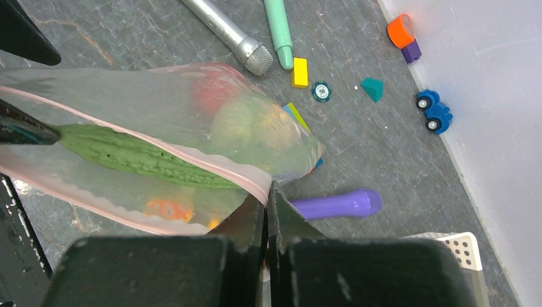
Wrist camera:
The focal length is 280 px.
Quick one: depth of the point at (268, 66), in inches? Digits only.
17.5
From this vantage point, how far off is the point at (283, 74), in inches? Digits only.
19.2
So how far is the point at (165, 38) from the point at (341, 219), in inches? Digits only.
16.4
